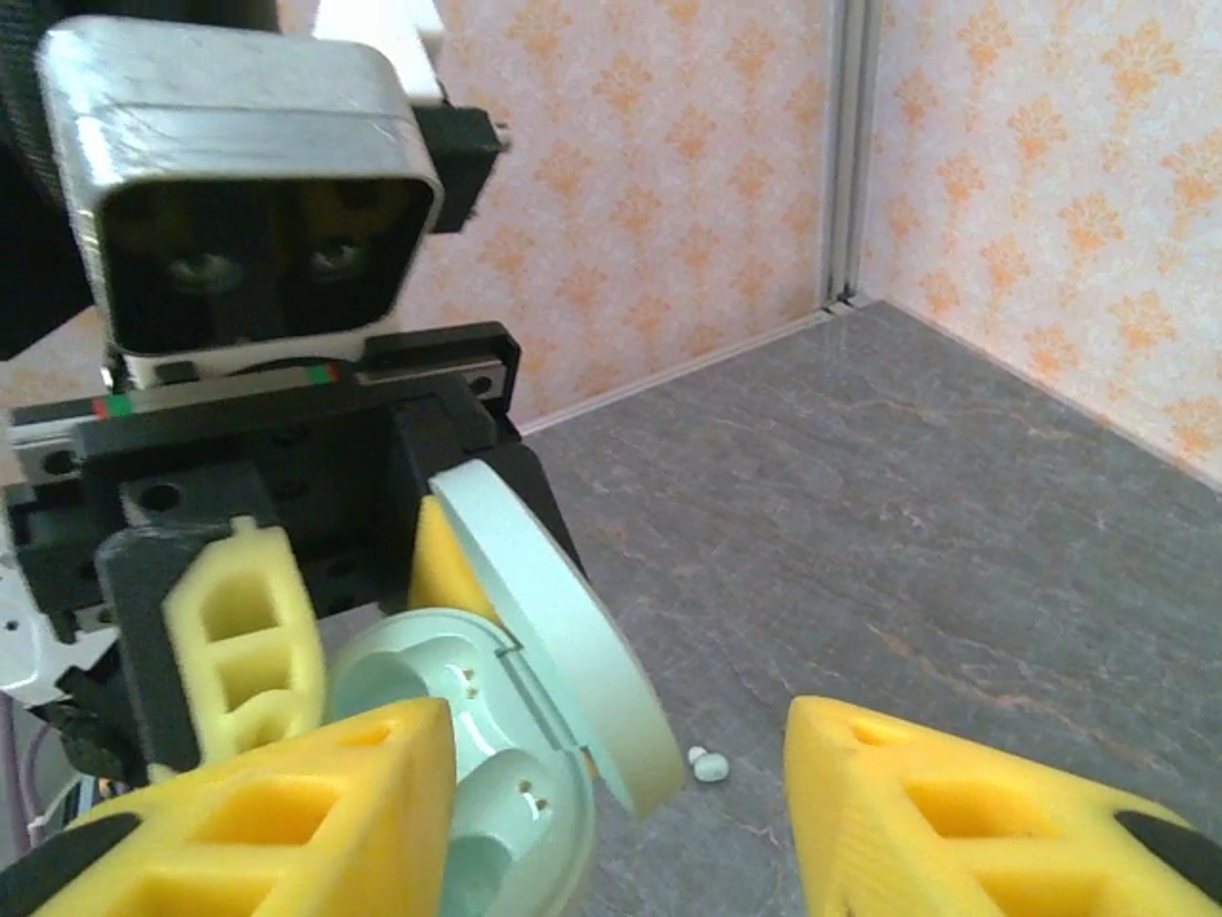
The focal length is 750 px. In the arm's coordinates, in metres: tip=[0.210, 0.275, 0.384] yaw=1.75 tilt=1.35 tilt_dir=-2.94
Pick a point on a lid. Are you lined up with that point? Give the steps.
Lid: pixel (575, 648)
Spot straight below the gripper: (624, 746)
Gap right in the image ≈ -0.005 m
Gap up in the image ≈ 0.010 m
Image right, in the arm's axes = (cos(yaw), sin(yaw)) = (cos(1.75), sin(1.75)) = (-0.178, 0.984)
Image up, in the arm's axes = (-sin(yaw), cos(yaw)) = (-0.984, -0.178)
Move = gap right × image right + gap up × image up = -0.005 × (-0.178, 0.984) + 0.010 × (-0.984, -0.178) = (-0.009, -0.007) m
Goal = tip + move = (0.210, 0.275) + (-0.009, -0.007) = (0.201, 0.268) m
Length of the move = √((-0.009)² + (-0.007)²) = 0.011 m
Lined up (within 0.02 m)? 0.011 < 0.02, so yes
